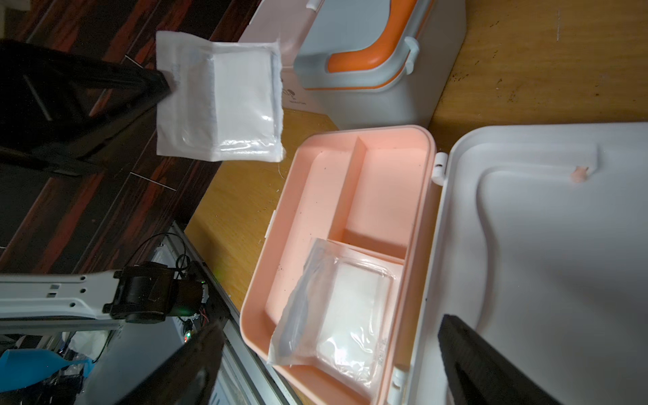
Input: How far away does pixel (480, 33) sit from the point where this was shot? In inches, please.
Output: about 13.6 inches
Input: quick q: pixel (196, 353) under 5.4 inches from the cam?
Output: yes
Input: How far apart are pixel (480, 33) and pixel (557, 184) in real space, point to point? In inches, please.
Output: about 11.8 inches
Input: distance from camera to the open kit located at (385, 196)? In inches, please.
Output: about 8.7 inches
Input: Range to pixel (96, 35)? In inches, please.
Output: about 19.0 inches
